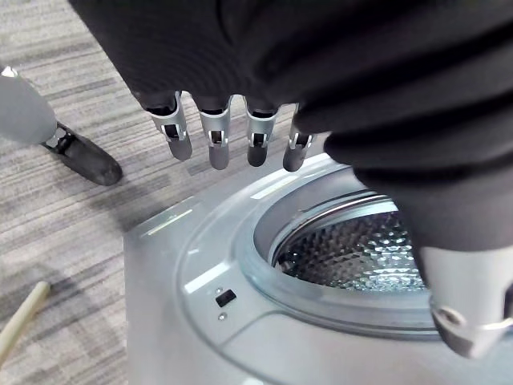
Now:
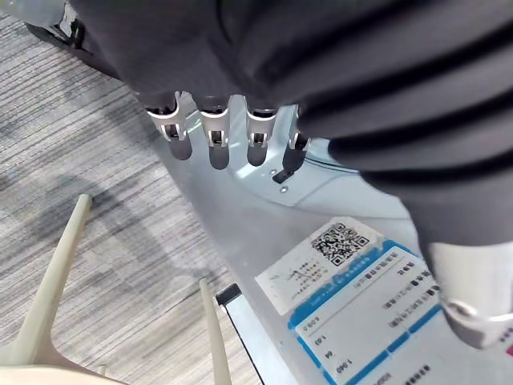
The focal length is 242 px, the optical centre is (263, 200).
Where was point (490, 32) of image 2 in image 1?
on the gripper
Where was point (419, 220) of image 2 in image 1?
on the gripper
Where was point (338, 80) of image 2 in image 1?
on the gripper
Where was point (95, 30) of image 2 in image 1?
on the gripper
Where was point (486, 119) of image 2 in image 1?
on the gripper
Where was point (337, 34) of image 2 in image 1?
on the gripper
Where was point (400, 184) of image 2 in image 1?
on the gripper
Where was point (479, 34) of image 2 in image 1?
on the gripper
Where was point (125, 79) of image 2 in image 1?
on the gripper
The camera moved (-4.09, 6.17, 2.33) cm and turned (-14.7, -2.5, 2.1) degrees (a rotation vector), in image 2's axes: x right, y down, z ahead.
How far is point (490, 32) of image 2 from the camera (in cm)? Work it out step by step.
Match in image 1: it moves with the camera, so can't triangulate
Estimated depth: about 3.7 cm
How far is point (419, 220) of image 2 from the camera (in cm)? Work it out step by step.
Match in image 1: it moves with the camera, so can't triangulate
Estimated depth: about 6.0 cm
